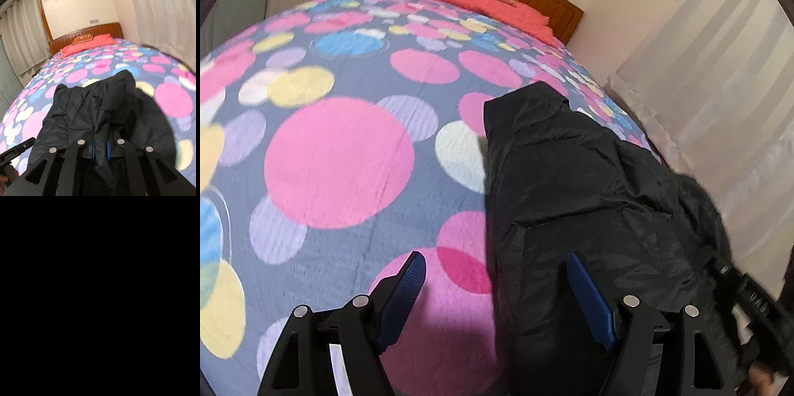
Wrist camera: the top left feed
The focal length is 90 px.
How far is the red pillow @ <88, 43> from me, looking through this camera in mm?
1198

What distance is the brown wooden headboard @ <89, 31> from the camera at in mm?
1388

Depth of the point at <80, 148> from the viewer in mm?
67

which one is more distant the point at <147, 60> or the point at <104, 148>
point at <147, 60>

Give me the range from the camera to the point at <46, 62>. (in mm)
1733

What's the camera depth reading for the point at <91, 39> in mm?
1197

What's the distance from my viewpoint to the point at <30, 66> in mm?
1569

I want to know how far the point at <55, 52> is from the camera. (in mm)
1556

